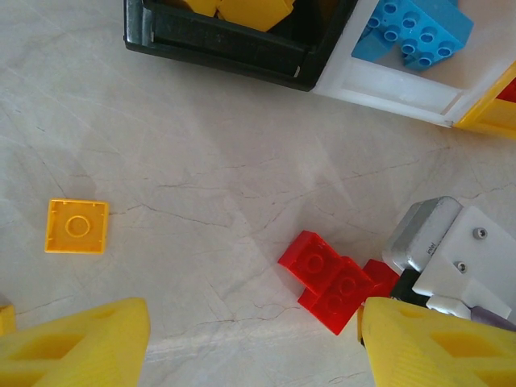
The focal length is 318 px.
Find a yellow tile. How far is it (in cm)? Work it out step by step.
Pixel: (77, 227)
Edge pixels: (75, 252), (78, 199)
Size in the image = √((78 - 75)² + (252 - 199)²) = 53 px
Physical size ≈ 3.1 cm
Distance from the camera = focal length · physical size / size in the image = 318 · 3.1 / 53 = 18.6 cm
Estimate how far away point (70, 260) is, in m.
0.197
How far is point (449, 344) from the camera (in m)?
0.070
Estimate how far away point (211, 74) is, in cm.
22.2
